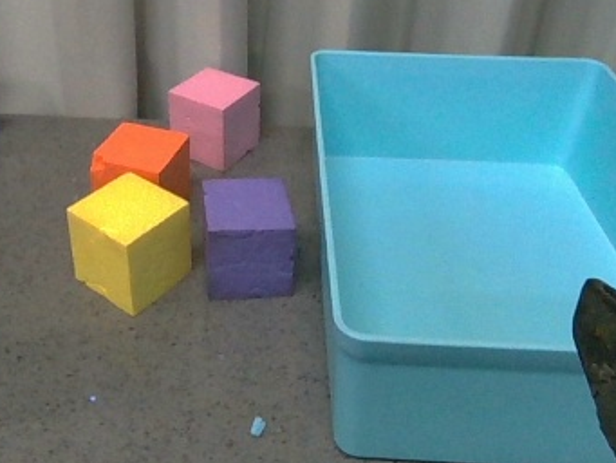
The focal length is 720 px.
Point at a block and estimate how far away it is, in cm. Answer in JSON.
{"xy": [129, 232], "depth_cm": 46.1}
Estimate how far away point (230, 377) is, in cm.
43.5
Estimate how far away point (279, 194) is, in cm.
49.8
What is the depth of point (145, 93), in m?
0.745
